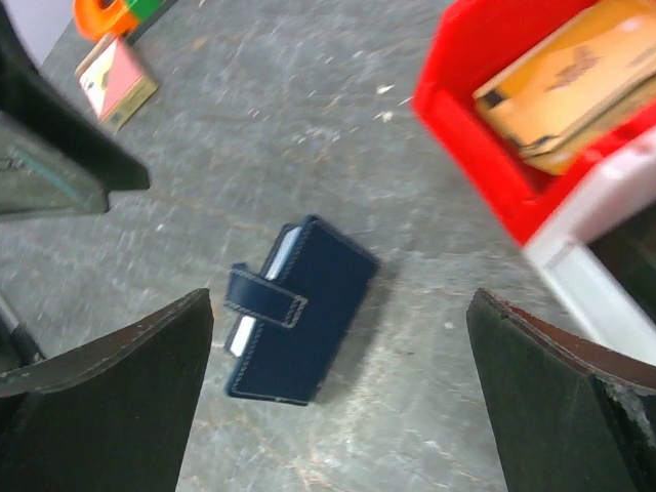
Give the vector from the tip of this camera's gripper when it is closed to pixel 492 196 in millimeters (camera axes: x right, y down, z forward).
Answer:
(87, -45, 91)

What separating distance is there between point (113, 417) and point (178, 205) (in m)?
0.331

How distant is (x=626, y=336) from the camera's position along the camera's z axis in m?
0.188

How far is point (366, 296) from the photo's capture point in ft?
0.956

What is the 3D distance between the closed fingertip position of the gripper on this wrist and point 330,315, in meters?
0.124

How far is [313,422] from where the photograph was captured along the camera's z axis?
0.282 m

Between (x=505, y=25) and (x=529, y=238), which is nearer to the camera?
(x=529, y=238)

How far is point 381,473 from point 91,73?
1.611ft

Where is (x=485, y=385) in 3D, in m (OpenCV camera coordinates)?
(0.047, 0.042, 0.130)

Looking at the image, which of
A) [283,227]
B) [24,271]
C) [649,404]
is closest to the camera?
[649,404]

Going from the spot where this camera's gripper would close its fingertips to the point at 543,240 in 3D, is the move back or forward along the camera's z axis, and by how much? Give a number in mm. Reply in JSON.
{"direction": "forward", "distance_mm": 64}

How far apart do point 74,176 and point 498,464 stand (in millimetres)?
249

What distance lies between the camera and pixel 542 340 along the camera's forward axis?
0.314 ft

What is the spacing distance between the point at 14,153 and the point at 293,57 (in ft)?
0.844

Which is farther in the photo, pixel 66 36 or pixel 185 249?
pixel 66 36

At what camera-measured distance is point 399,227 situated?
0.296 m

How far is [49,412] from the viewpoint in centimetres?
6.8

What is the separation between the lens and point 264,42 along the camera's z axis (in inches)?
16.20

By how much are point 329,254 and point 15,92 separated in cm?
18.2

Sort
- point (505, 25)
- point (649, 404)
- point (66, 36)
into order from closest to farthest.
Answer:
point (649, 404), point (505, 25), point (66, 36)

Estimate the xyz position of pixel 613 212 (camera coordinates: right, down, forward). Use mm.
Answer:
(135, -16, 203)

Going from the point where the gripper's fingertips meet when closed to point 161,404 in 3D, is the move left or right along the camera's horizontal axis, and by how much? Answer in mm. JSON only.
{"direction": "left", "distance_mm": 44}

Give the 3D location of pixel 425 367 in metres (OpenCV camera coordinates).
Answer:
(0.058, 0.072, 0.261)

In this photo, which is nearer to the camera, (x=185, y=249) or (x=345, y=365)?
(x=345, y=365)

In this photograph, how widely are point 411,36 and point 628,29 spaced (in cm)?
14.7

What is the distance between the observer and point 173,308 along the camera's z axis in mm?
124

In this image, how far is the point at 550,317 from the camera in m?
0.239
